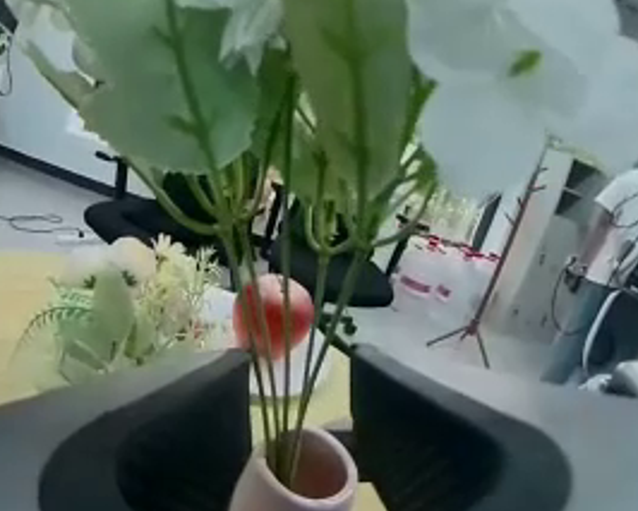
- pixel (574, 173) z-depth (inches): 88.7
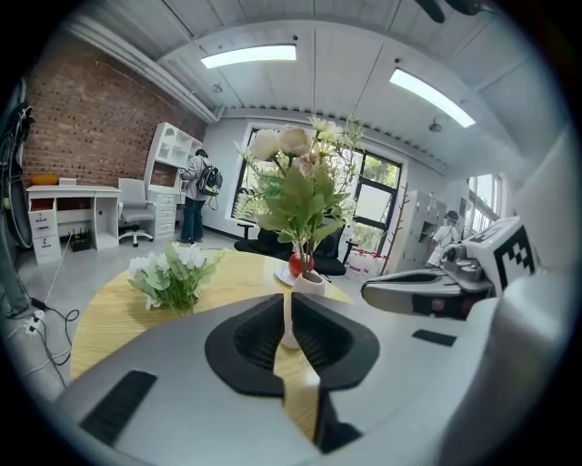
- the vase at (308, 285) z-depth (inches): 7.0
